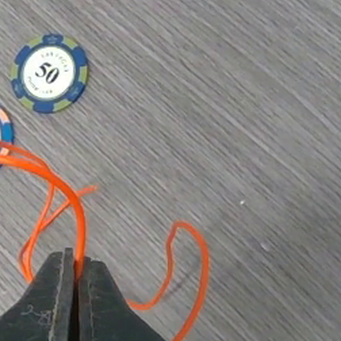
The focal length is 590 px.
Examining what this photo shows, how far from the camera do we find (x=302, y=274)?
0.857ft

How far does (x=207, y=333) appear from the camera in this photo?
10.30 inches

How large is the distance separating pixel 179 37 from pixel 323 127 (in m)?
0.079

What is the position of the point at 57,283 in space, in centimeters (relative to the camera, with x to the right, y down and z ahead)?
(-2.3, 2.3, 11.7)

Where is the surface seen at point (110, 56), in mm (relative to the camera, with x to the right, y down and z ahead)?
(-30, -56, 289)

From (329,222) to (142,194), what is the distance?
8.3 centimetres

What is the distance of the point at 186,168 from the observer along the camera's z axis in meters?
0.275

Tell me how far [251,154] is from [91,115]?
0.256 feet

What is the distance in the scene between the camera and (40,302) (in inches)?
4.15

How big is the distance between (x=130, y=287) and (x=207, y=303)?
3.6cm

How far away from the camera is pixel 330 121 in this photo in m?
0.271

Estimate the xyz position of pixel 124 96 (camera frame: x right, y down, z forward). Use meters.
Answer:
(-0.023, -0.035, 0.285)

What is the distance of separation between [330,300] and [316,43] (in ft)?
0.374

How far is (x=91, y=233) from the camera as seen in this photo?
27.6cm

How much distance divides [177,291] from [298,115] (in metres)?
0.095

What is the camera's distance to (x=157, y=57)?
0.938 ft

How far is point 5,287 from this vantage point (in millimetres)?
276

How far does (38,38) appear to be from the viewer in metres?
0.292
